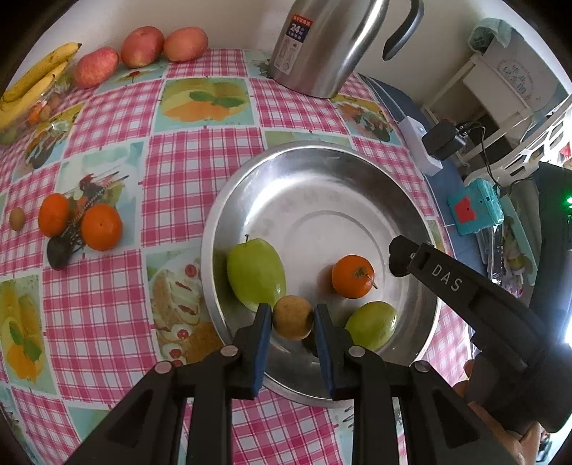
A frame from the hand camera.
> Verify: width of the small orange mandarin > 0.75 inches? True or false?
True.
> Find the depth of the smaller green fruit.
Its depth is about 6.1 inches.
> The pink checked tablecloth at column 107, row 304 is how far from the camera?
Depth: 4.9 inches.
